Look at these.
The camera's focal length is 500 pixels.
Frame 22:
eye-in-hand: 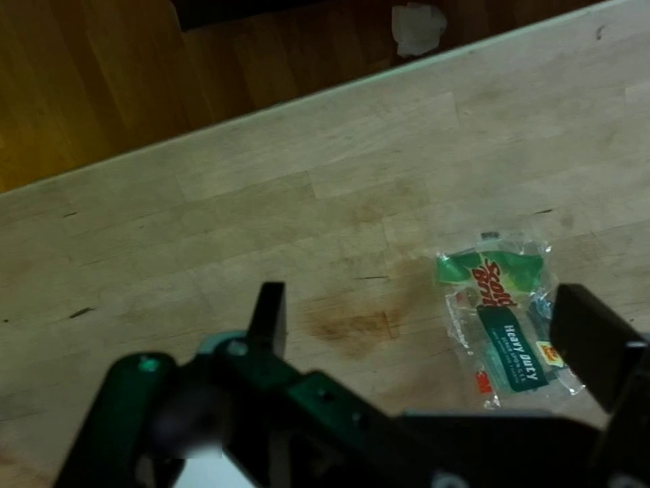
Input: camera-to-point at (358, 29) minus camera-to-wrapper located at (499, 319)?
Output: ~31.8 inches
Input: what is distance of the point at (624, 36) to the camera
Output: ~11.4 inches
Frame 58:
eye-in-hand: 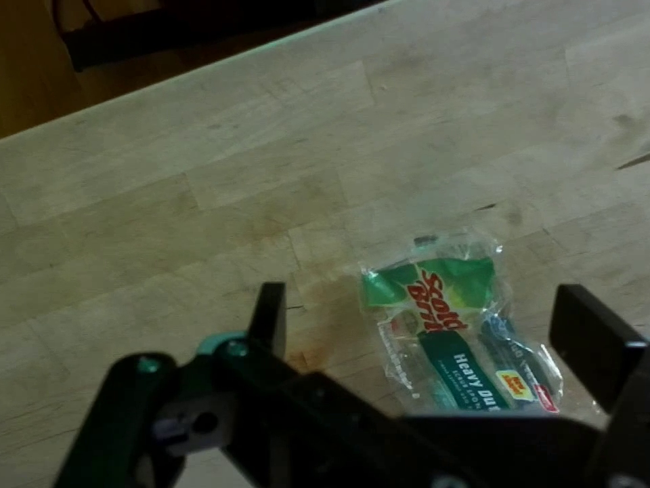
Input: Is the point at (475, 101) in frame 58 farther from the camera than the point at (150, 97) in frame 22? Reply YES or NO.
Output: NO
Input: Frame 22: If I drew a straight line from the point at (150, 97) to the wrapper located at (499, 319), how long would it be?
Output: ~45.9 inches
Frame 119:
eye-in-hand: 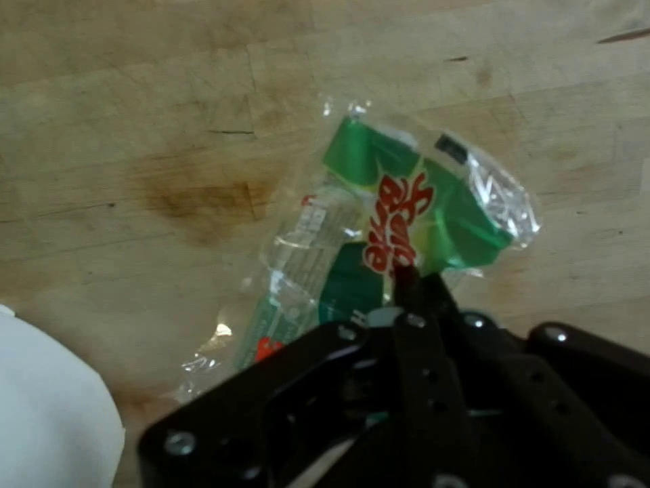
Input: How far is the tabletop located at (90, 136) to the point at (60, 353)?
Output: ~5.3 inches
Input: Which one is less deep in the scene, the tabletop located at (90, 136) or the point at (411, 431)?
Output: the point at (411, 431)
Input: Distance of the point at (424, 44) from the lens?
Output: ~9.9 inches
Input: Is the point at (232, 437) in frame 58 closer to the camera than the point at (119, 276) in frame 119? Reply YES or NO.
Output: YES
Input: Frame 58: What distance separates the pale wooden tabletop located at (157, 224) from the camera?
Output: ~10.2 inches
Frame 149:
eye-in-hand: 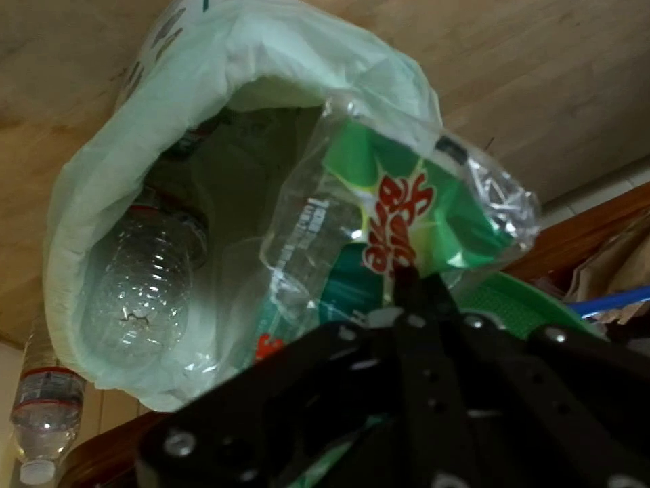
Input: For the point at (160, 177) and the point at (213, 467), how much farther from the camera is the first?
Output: ~12.8 inches
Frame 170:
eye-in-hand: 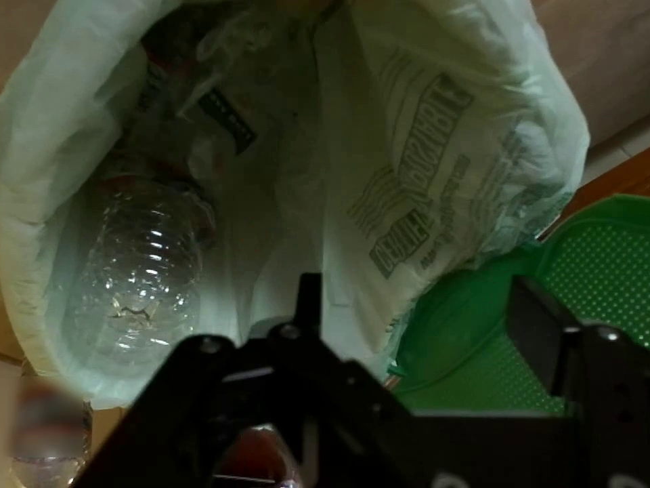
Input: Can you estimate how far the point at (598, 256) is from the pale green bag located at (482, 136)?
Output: ~2.9 inches
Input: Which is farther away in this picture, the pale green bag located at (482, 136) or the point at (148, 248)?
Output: the point at (148, 248)
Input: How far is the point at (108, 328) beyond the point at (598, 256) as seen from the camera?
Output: ~1.6 inches
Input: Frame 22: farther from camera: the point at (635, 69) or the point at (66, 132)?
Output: the point at (66, 132)
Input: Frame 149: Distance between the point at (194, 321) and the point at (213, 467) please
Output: ~12.6 inches
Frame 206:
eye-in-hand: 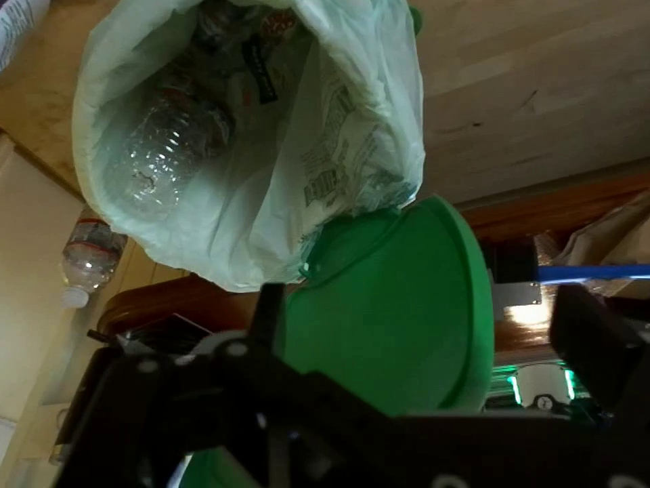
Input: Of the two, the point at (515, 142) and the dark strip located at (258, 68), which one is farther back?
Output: the point at (515, 142)
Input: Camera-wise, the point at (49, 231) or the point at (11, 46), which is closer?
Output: the point at (11, 46)
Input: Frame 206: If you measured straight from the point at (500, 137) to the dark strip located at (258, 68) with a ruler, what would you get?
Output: ~12.1 inches
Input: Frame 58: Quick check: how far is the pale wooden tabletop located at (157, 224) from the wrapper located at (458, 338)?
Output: ~6.7 inches
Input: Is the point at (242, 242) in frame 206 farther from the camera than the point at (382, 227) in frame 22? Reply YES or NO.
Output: YES
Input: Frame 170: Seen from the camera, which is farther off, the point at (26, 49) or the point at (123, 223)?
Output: the point at (26, 49)
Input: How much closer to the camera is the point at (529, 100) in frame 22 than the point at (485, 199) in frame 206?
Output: 15.0 inches
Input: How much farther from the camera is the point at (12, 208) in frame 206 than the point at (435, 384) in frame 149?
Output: 73.4 inches
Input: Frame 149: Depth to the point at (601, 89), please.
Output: ~20.7 inches
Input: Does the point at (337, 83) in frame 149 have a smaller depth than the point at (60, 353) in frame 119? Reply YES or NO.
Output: YES
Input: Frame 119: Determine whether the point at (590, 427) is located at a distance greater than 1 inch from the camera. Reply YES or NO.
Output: YES
